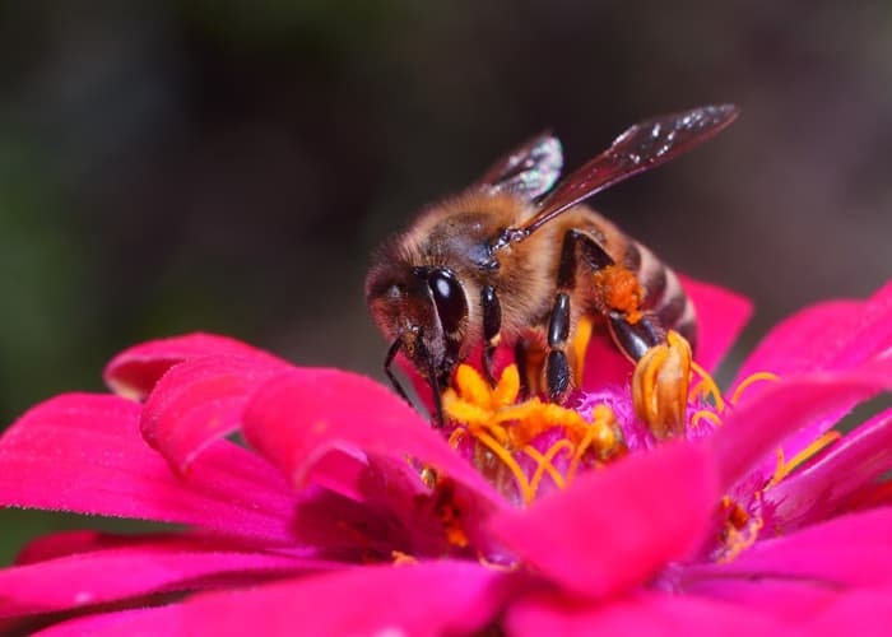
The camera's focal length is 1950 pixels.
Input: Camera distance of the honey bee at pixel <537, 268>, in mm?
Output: 61 millimeters
